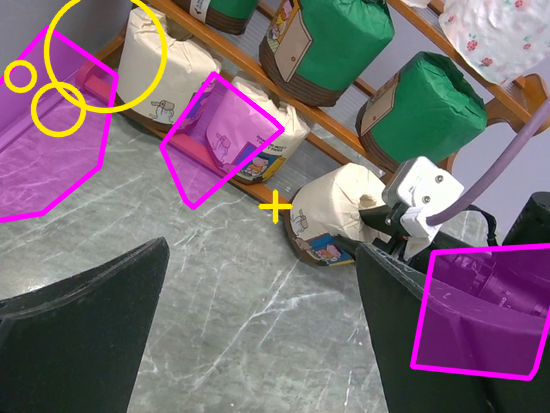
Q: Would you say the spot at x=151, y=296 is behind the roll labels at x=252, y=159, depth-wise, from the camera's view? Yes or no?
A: No.
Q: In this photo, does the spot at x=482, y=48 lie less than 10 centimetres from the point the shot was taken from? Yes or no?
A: No.
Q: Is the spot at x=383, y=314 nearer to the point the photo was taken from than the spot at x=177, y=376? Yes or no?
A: Yes.
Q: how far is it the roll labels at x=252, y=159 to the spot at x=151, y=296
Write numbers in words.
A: Thirty-one centimetres.
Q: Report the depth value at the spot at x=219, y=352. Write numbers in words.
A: Thirty-nine centimetres.
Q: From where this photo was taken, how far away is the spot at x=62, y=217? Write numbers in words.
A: Thirty-seven centimetres.
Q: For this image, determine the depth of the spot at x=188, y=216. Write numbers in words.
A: Forty-four centimetres.
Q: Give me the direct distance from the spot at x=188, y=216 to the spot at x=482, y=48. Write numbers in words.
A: Thirty-eight centimetres.
